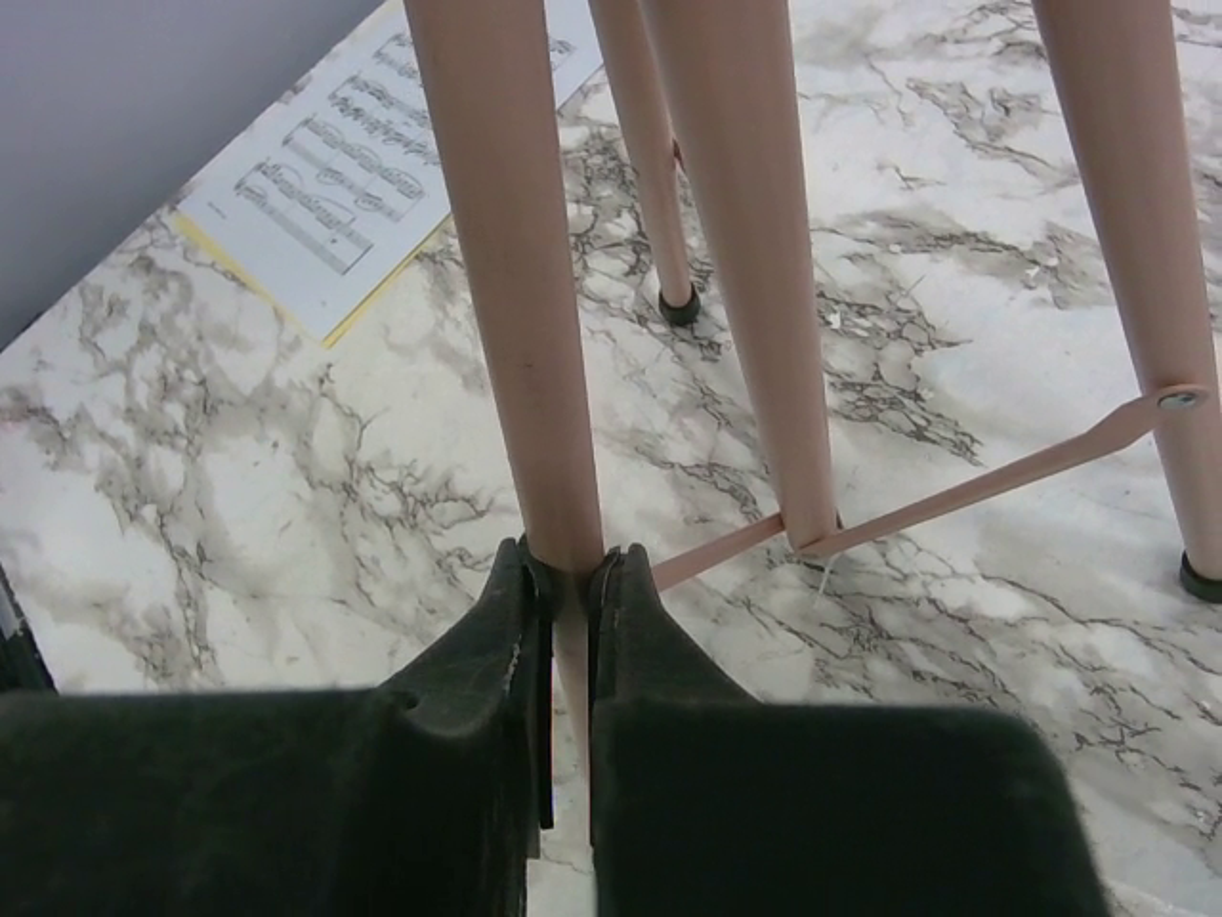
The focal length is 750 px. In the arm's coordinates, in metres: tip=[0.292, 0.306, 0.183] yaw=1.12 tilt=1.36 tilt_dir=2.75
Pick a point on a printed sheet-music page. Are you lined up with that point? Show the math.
Printed sheet-music page: pixel (316, 205)
Where the gripper would land if lowered straight down: (587, 562)
Gap right in the picture ≈ -0.242 m
Gap up in the picture ≈ 0.330 m
Picture right, in the arm's axes = (cos(yaw), sin(yaw)) = (cos(1.12), sin(1.12)) = (0.436, 0.900)
Picture up, in the arm's axes = (-sin(yaw), cos(yaw)) = (-0.900, 0.436)
Move = gap right × picture right + gap up × picture up = -0.242 × (0.436, 0.900) + 0.330 × (-0.900, 0.436) = (-0.403, -0.074) m
Target = tip + move = (0.292, 0.306) + (-0.403, -0.074) = (-0.111, 0.232) m
Distance to move = √((-0.403)² + (-0.074)²) = 0.410 m
Lined up (within 0.02 m)? 0.410 ≥ 0.02, so no
